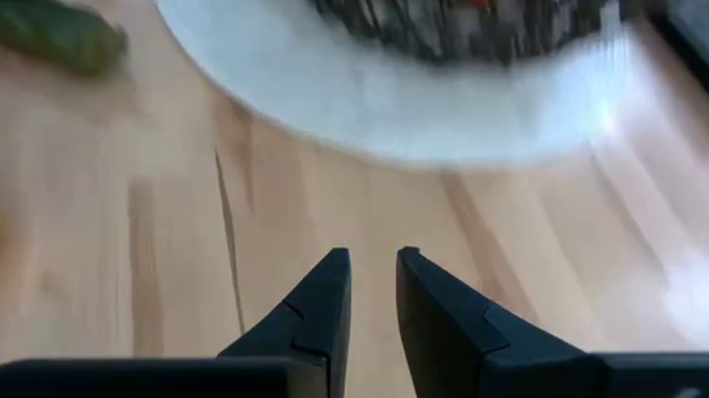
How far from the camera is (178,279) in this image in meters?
0.192

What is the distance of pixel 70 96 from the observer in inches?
8.96

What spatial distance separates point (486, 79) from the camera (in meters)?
0.292

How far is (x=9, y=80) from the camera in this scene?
22.5cm

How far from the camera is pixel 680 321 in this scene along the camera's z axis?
9.22 inches

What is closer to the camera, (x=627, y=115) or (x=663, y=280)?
(x=663, y=280)

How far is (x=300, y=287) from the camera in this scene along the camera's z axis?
0.082 meters

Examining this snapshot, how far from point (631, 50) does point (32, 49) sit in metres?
0.415

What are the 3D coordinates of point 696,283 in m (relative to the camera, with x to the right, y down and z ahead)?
(0.197, 0.049, 0.249)

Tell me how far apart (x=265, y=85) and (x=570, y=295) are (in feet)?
0.679

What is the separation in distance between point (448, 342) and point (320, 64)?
9.05 inches

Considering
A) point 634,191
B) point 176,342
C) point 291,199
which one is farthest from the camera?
point 634,191

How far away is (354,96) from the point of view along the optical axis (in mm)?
263

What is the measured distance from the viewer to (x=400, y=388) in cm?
18.9

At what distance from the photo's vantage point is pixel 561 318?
22.0 centimetres

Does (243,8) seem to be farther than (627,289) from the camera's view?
Yes

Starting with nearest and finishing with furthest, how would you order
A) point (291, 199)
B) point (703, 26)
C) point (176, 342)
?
point (176, 342), point (291, 199), point (703, 26)

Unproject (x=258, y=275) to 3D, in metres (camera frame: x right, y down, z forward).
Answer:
(-0.045, 0.036, 0.200)

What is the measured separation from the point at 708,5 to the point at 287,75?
37.7 centimetres

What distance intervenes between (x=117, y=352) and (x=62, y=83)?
0.155 meters

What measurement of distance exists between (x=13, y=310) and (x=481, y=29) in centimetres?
26.3

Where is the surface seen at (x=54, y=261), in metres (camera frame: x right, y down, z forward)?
(-0.134, 0.028, 0.185)
